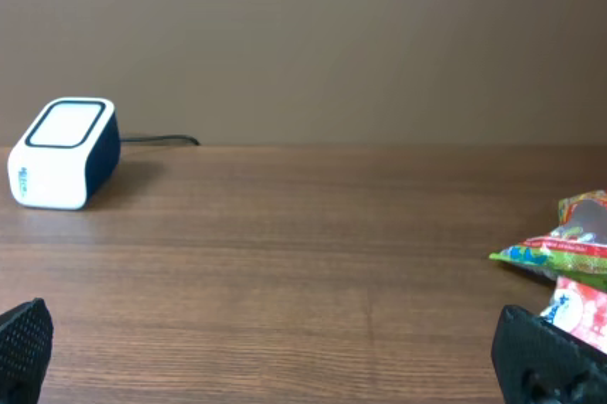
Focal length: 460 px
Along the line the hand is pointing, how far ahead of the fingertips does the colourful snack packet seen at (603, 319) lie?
about 0.146 meters
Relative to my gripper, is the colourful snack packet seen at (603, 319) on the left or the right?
right
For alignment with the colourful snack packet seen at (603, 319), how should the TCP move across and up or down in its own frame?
right 0.205 meters; down 0.139 meters
